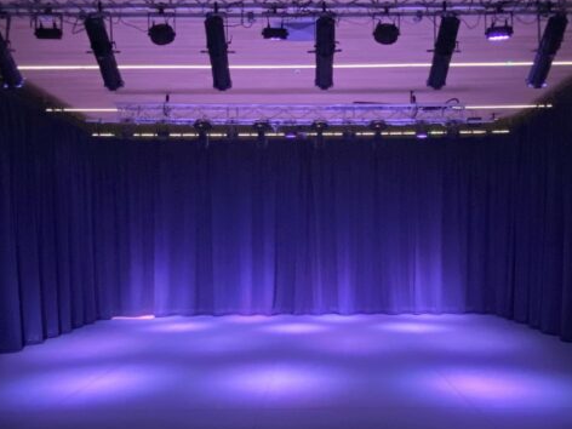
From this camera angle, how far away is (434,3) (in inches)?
214

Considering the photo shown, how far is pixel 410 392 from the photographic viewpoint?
602 centimetres

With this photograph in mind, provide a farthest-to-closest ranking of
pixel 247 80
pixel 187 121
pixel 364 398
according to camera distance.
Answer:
pixel 187 121
pixel 247 80
pixel 364 398

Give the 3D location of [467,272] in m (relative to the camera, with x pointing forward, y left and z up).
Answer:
(12.06, -3.91, -1.24)

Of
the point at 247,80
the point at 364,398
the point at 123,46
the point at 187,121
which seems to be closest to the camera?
the point at 364,398

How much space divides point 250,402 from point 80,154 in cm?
751

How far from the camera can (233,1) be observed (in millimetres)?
5820

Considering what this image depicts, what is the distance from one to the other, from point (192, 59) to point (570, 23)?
4803 millimetres

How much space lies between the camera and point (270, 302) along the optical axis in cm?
1222

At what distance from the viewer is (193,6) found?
5479 mm

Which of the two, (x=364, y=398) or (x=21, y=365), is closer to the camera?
(x=364, y=398)

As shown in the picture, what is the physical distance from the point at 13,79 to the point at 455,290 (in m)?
9.33

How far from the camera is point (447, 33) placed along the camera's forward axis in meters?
5.43

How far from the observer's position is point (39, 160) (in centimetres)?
986

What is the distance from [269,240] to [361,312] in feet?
8.26

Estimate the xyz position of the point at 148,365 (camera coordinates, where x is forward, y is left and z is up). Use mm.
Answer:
(7519, 1803, -1986)

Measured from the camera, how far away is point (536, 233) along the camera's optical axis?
396 inches

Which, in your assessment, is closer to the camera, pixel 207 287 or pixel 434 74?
pixel 434 74

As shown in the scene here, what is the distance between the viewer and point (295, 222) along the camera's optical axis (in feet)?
40.5

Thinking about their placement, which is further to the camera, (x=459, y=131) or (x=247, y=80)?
(x=459, y=131)

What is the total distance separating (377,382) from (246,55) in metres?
4.31

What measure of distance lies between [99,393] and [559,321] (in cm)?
716

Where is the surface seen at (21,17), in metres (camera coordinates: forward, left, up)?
(5.57, 2.52, 1.87)
